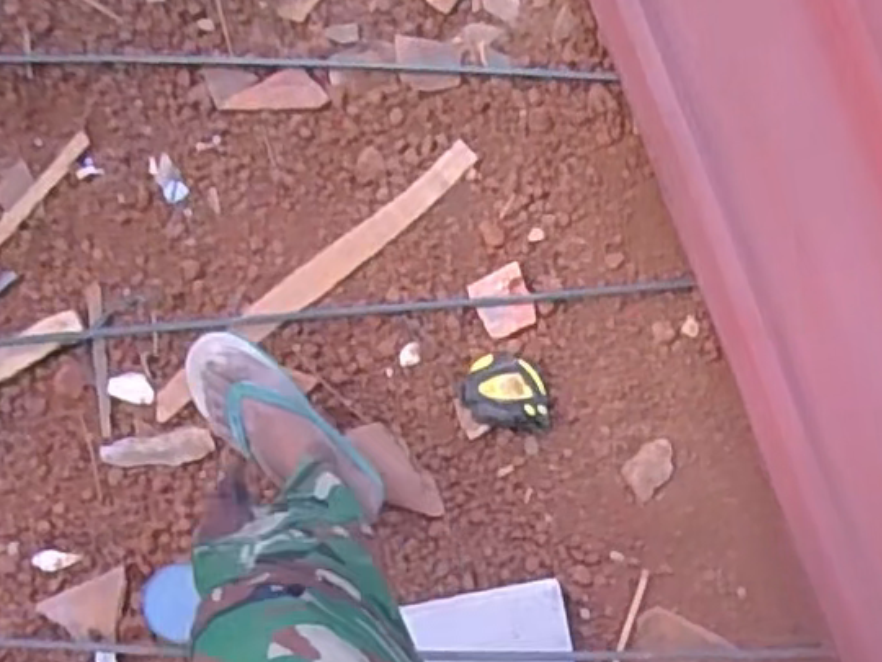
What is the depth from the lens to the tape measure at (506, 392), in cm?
127.0
